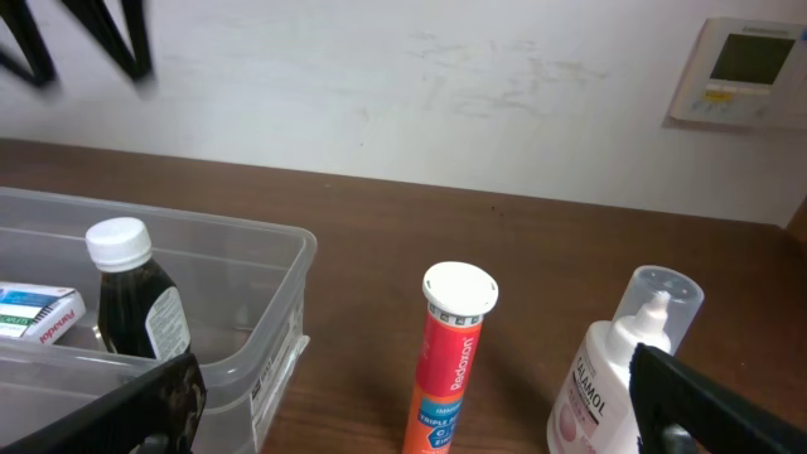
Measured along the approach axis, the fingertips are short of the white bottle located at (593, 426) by 8 centimetres.
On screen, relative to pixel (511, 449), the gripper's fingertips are higher.
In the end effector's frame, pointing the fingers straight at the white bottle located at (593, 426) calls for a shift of 10 centimetres to the right and 12 centimetres down.
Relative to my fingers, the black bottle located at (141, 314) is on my left.
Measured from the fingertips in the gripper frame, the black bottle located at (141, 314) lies 16 centimetres to the left, 8 centimetres down and 13 centimetres forward.
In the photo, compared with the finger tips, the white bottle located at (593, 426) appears lower.
